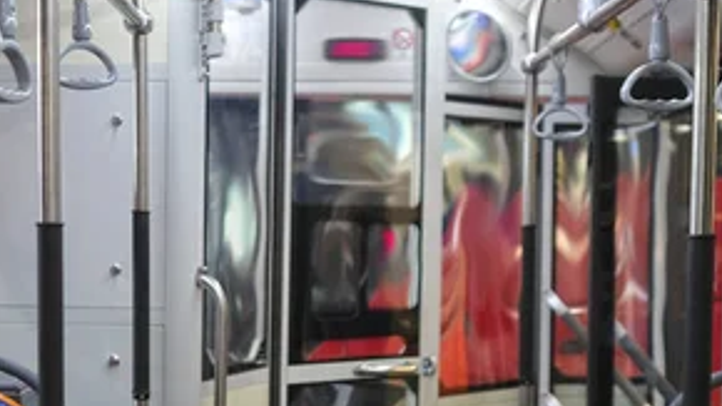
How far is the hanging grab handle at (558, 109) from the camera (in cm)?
349.0
